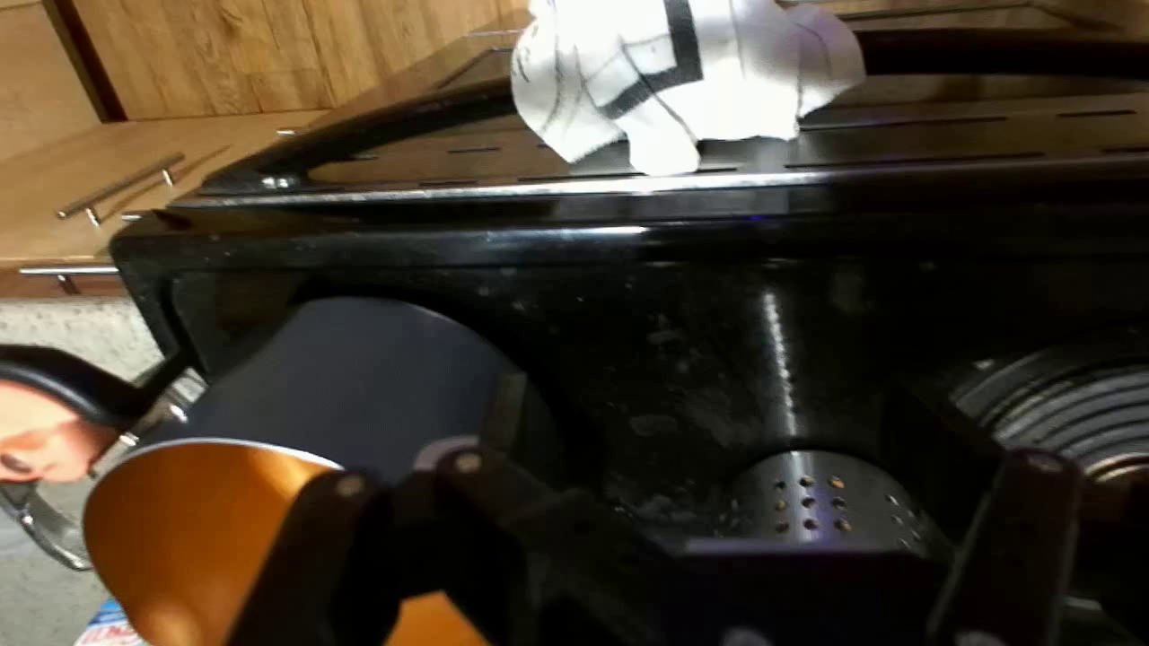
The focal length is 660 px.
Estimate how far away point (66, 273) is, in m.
0.578
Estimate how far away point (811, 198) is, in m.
0.329
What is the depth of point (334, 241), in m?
0.360
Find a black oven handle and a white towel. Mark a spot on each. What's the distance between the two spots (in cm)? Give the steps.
Black oven handle: pixel (1047, 52), depth ≈ 32.6 cm
White towel: pixel (664, 73), depth ≈ 33.9 cm
Gap in the image plane ≈ 18.7 cm
Depth gap = 33.9 - 32.6 = 1.3 cm
Distance = √(gap in the image plane² + depth gap²) = √(18.7² + 1.3²) = 18.7 cm
